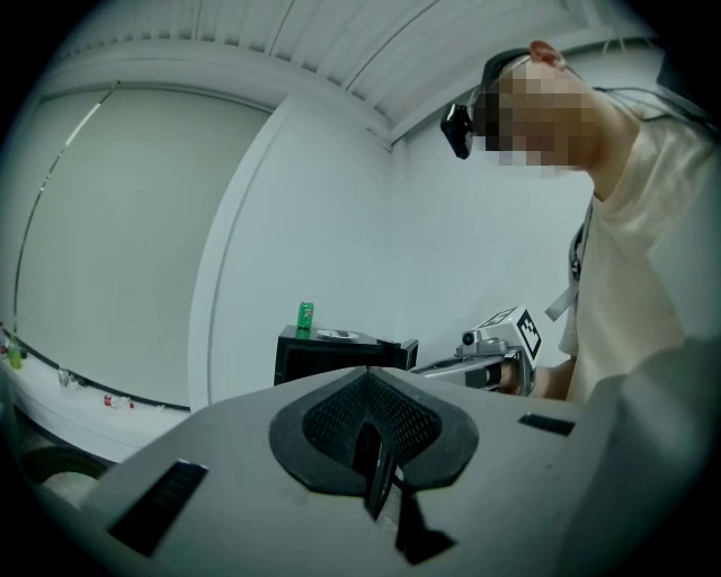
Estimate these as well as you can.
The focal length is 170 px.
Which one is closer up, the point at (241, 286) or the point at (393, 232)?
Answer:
the point at (241, 286)
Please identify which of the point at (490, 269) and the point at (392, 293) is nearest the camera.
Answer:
the point at (490, 269)
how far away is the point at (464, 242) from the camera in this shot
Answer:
0.789 m
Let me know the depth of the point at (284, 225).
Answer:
0.789 m
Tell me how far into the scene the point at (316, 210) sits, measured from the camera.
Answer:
0.896 m
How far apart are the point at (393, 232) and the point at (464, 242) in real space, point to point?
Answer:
0.511 m
